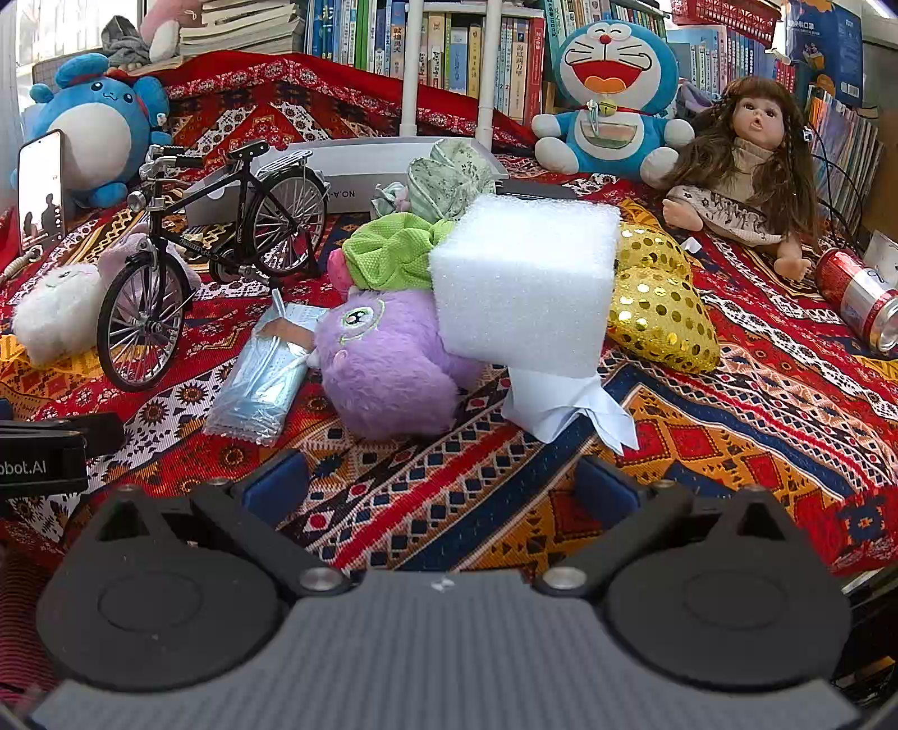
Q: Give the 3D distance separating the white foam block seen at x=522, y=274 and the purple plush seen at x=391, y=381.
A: around 6.0 centimeters
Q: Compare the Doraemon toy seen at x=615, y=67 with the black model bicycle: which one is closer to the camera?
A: the black model bicycle
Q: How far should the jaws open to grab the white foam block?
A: around 6.0 centimeters
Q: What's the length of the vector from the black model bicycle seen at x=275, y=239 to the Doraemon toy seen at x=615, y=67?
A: around 46.3 centimeters
